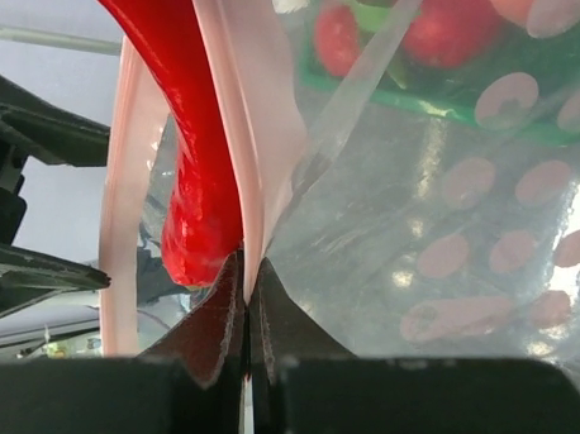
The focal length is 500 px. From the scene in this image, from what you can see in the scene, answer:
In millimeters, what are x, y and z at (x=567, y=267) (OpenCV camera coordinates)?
(179, 32, 332)

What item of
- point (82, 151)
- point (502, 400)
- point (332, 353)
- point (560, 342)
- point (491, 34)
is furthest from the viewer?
point (560, 342)

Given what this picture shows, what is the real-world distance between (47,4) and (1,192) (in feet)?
2.496

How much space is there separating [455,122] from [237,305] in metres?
0.278

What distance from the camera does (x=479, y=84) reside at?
12.58 inches

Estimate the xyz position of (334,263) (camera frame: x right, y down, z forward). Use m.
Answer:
(0.038, 0.040, 0.435)

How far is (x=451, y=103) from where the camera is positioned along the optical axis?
33.3 centimetres

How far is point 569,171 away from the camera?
0.319m

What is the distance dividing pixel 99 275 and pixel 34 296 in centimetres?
4.1

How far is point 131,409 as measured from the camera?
0.032 metres

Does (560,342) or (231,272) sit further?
(560,342)

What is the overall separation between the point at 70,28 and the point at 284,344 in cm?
93.4

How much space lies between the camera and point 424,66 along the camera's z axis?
330mm

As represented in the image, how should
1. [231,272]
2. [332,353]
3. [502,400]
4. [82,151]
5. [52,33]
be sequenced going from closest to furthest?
[502,400] < [332,353] < [231,272] < [82,151] < [52,33]

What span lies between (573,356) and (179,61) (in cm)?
32.8

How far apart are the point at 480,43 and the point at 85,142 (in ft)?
0.794

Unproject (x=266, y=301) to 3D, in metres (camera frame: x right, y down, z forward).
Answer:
(-0.005, 0.018, 0.105)

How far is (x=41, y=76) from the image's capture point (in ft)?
2.785

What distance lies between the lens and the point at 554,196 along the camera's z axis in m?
0.328

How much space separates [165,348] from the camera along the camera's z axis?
0.264ft

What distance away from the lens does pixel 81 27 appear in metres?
0.860

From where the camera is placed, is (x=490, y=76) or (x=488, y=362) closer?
(x=488, y=362)
